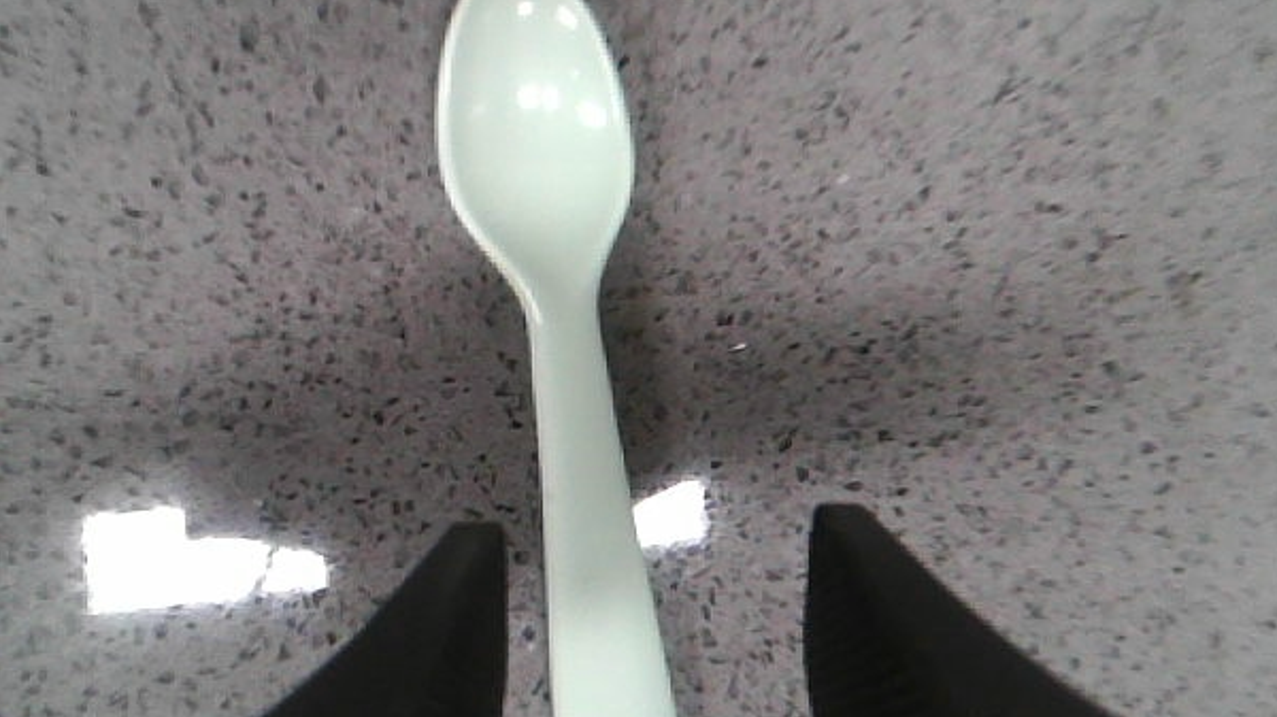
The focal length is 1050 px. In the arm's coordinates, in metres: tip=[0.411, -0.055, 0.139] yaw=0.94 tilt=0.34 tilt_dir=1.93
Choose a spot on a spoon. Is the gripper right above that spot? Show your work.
Spoon: at (533, 124)
Spot straight below the gripper: (574, 454)
Gap right in the picture ≈ -0.007 m
Gap up in the picture ≈ 0.057 m
Picture right, in the arm's axes = (cos(yaw), sin(yaw)) = (cos(0.94), sin(0.94)) = (0.590, 0.808)
Picture up, in the arm's axes = (-sin(yaw), cos(yaw)) = (-0.808, 0.590)
Move = gap right * picture right + gap up * picture up = -0.007 * (0.590, 0.808) + 0.057 * (-0.808, 0.590) = (-0.050, 0.028) m
Goal = tip + move = (0.411, -0.055) + (-0.050, 0.028) = (0.361, -0.027) m
Length of the move = sqrt((-0.050)^2 + 0.028^2) = 0.057 m
Lined up (within 0.02 m)? 0.057 >= 0.02, so no
